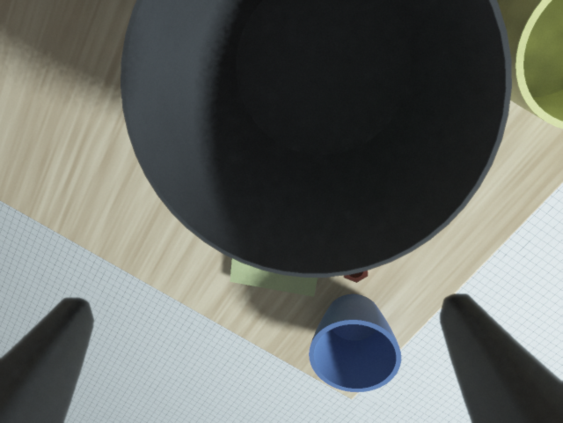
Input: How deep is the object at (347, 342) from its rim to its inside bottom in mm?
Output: 44
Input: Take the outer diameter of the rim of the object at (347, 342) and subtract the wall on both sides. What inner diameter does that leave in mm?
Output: 61
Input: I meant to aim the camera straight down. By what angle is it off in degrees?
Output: 25
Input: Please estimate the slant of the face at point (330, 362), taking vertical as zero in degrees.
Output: 12
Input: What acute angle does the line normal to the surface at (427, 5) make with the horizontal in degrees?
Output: 12
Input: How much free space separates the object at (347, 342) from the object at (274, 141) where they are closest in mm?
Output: 94
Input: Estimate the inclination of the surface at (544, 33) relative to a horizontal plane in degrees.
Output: 0
